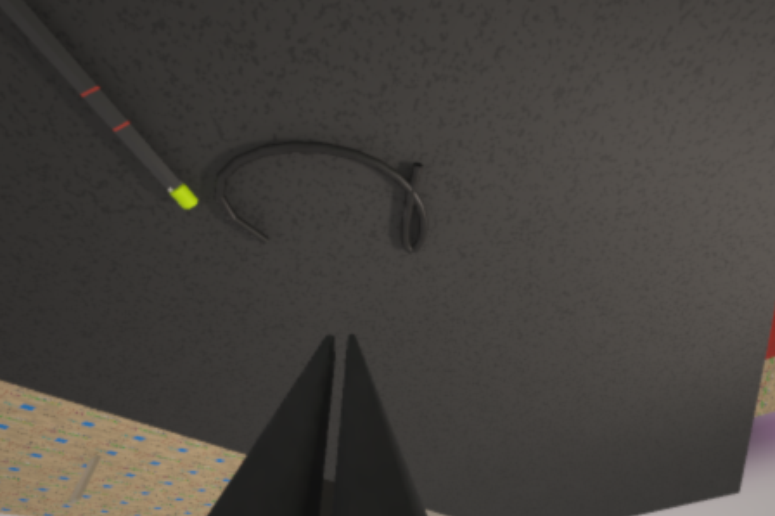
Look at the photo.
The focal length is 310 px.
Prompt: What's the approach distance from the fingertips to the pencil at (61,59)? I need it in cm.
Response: roughly 4 cm

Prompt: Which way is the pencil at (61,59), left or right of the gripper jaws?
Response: left

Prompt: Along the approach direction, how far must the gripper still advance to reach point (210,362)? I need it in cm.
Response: roughly 12 cm

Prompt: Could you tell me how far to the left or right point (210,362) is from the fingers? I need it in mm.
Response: 126 mm to the left

